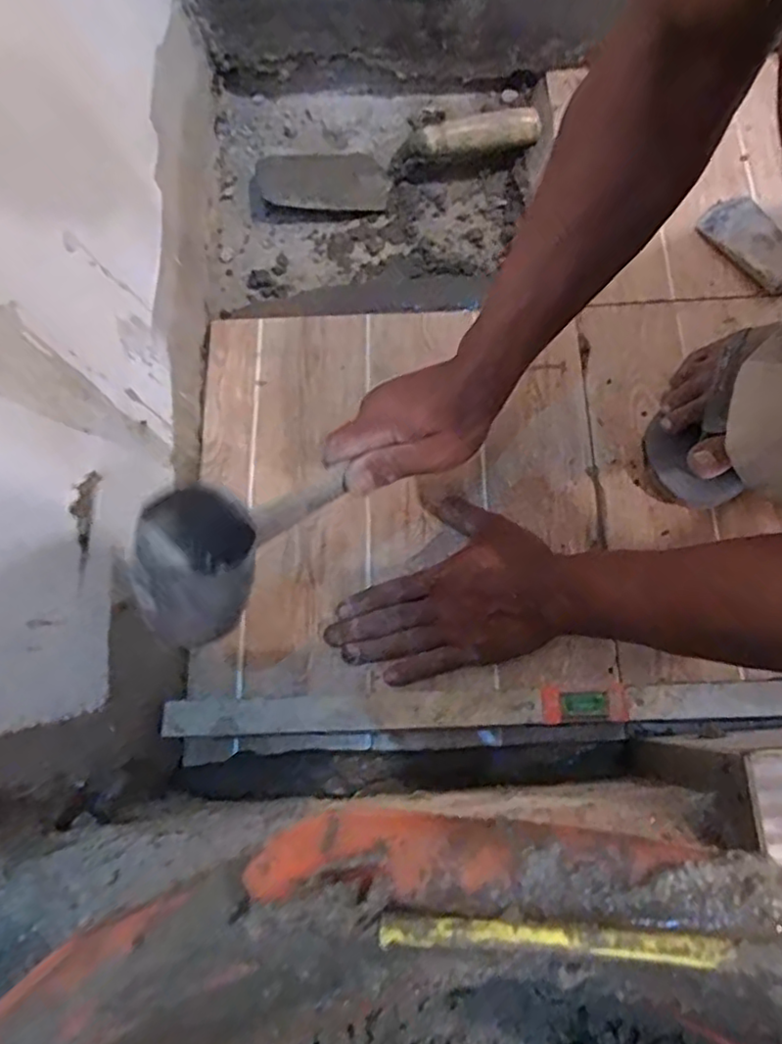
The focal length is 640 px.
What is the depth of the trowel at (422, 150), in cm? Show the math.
Opposite edges: (256, 191), (542, 131)
Real size: about 30.9 cm
Size in the image = sqrt((542 - 256)^2 + (191 - 131)^2) = 292 px
Distance from the camera = focal length * real size / size in the image = 640 * 30.9 / 292 = 67.7 cm
